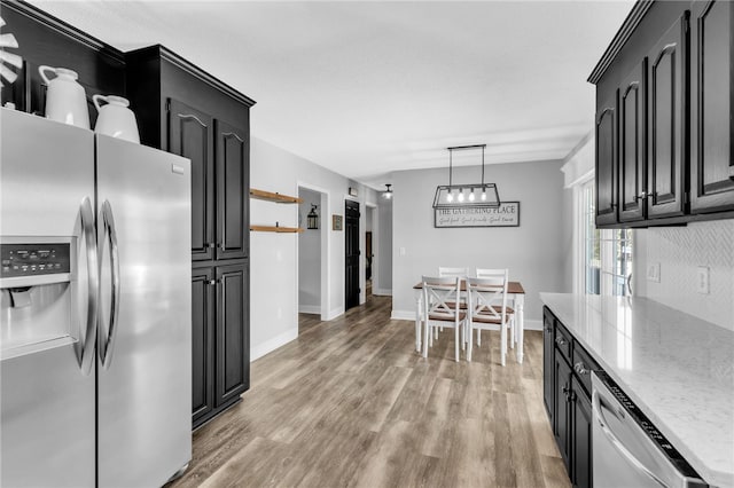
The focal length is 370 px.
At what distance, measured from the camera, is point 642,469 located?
90cm

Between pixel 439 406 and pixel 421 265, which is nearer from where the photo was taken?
pixel 439 406

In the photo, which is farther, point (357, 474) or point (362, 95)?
point (362, 95)

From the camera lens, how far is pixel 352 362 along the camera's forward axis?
3988mm

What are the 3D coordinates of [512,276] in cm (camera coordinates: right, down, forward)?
(216, 49, 554)

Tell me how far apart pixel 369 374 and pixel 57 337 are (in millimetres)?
2667

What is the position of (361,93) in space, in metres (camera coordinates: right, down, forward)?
(-0.04, -1.16, 2.86)

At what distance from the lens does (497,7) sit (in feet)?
6.05

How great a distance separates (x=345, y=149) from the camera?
15.3 ft

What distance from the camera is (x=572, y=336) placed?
1774 mm

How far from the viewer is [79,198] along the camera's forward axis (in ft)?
5.05

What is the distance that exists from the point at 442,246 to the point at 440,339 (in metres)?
1.58

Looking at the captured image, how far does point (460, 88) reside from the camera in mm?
2797

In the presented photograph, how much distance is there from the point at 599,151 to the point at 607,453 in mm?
1894

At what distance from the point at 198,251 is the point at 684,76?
259 centimetres

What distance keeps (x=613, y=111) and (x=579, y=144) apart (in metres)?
2.56

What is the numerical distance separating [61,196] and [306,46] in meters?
1.49

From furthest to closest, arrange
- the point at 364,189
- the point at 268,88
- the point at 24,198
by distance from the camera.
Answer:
the point at 364,189 → the point at 268,88 → the point at 24,198

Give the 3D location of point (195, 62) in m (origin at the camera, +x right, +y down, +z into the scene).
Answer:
(-1.11, -1.18, 2.41)

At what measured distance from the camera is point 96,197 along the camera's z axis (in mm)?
1617

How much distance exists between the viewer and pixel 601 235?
3.79 metres

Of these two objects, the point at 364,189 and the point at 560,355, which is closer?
the point at 560,355

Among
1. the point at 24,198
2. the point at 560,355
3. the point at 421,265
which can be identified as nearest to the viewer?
the point at 24,198
